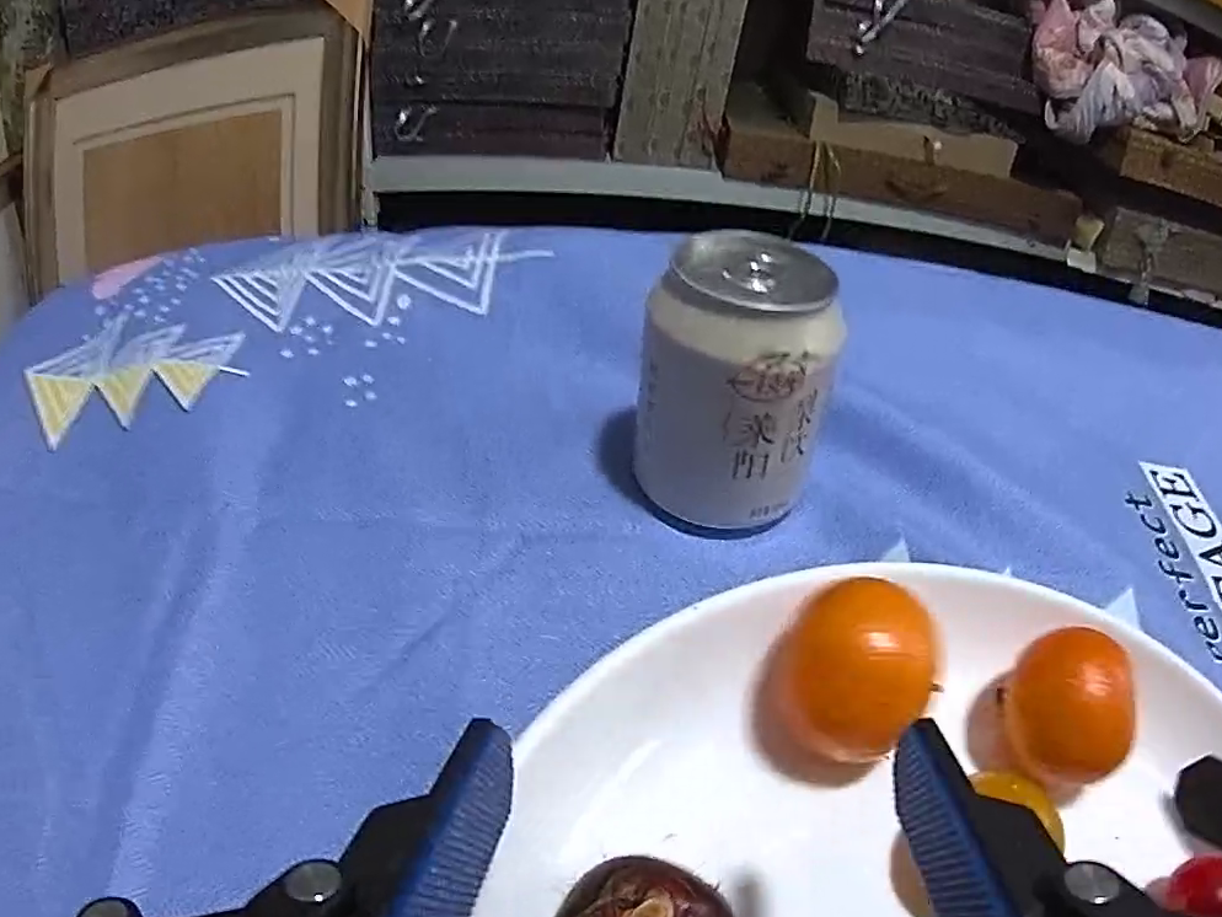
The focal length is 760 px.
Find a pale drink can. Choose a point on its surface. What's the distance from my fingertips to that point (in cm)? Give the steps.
Where the fingertips would meet: at (699, 744), depth ≈ 13.1 cm
Pale drink can: at (738, 384), depth ≈ 22.5 cm
Ahead = object depth − fingertip depth = 22.5 − 13.1 = 9.4 cm
Right of the fingertips ≈ 1.2 cm
Down from the fingertips ≈ -8.4 cm
Distance = √(ahead² + right² + down²) = √(9.4² + 1.2² + (-8.4)²) = 12.7 cm
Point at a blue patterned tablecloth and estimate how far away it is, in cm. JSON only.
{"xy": [219, 537], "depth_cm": 23.5}
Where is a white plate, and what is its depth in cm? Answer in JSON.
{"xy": [662, 707], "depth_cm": 19.1}
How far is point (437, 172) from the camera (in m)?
1.06
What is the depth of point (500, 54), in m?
0.94
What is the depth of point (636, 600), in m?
0.25
